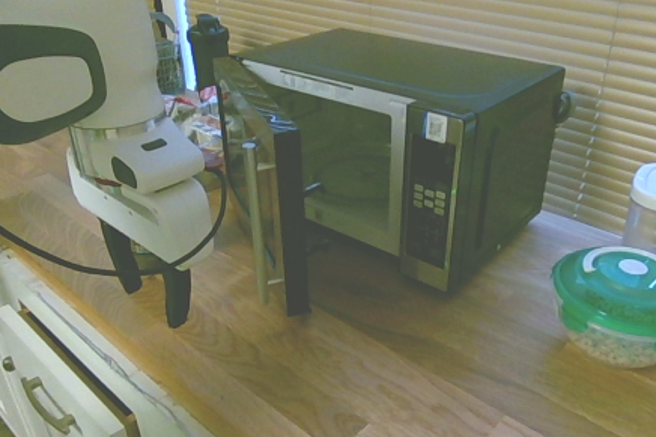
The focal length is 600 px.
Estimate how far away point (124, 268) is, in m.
0.648
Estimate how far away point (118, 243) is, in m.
0.632
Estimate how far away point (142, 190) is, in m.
0.491
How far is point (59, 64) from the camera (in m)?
0.429
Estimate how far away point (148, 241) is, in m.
0.553
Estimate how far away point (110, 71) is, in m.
0.477
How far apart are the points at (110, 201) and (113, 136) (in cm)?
9.4
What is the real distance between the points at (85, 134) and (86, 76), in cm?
7.0
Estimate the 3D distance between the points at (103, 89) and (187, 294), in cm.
22.2
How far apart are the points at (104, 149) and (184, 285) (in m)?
0.157
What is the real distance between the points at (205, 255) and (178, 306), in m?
0.091
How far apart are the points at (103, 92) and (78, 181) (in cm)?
17.9
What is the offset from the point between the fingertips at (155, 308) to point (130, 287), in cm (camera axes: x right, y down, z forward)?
-3.3, -2.1, 1.4
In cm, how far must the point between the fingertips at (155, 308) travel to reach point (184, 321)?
4.8
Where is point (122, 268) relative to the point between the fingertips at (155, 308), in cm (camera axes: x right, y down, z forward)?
-3.5, -4.2, -0.1
